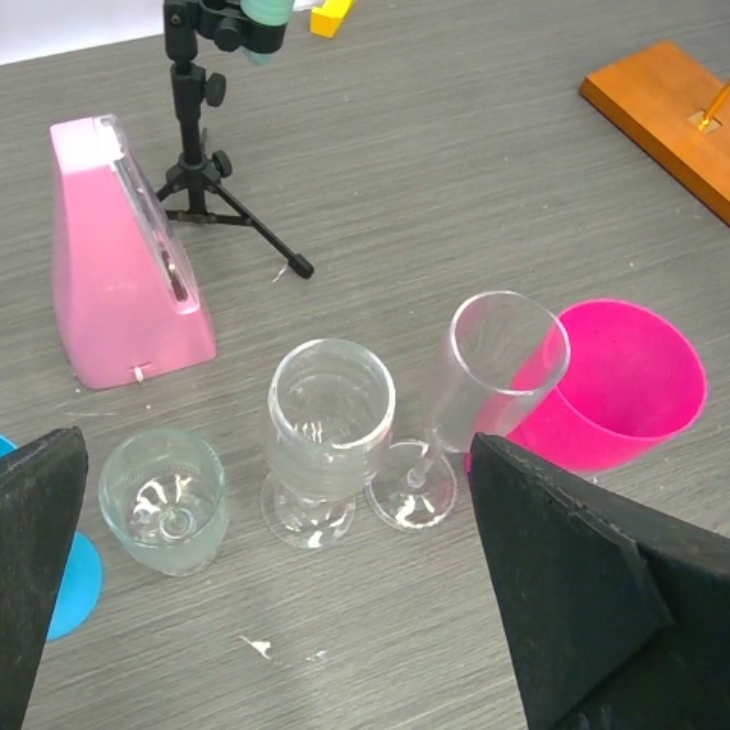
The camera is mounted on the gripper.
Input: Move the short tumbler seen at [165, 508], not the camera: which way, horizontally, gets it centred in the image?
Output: right
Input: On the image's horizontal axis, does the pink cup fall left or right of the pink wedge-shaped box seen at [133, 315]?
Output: right
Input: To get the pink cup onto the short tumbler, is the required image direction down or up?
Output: down
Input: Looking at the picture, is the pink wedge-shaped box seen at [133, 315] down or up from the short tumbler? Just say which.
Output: up
